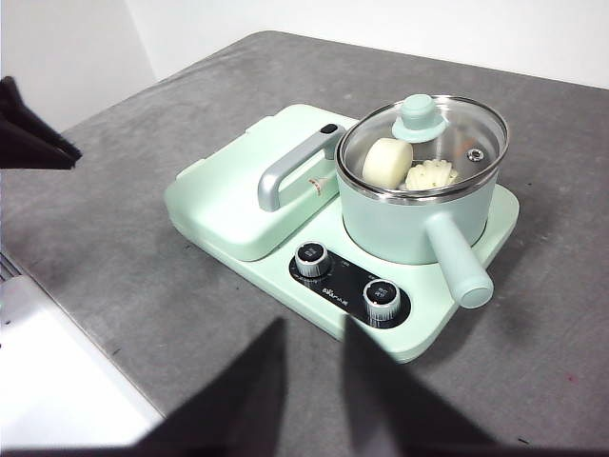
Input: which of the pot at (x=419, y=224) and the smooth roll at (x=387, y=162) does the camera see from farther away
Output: the smooth roll
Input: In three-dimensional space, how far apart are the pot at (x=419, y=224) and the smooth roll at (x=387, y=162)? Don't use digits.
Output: ninety-two millimetres
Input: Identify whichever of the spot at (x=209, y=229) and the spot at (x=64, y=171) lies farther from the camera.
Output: the spot at (x=64, y=171)
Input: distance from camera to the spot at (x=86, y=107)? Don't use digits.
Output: one thousand four hundred eighty-six millimetres
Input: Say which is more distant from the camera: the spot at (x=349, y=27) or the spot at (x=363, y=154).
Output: the spot at (x=349, y=27)
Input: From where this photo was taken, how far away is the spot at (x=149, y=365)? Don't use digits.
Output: four hundred forty-seven millimetres
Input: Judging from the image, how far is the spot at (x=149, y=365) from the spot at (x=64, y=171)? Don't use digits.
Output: four hundred sixty-five millimetres
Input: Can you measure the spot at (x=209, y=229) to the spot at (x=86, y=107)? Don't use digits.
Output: one thousand two hundred ninety millimetres
